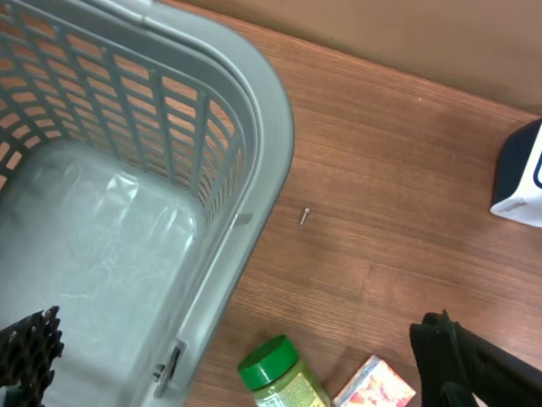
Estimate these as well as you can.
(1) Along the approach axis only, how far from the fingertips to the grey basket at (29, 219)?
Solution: 295 millimetres
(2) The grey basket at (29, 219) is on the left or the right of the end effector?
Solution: Left
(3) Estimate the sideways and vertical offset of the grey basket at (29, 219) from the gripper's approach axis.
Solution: 236 millimetres left / 127 millimetres down
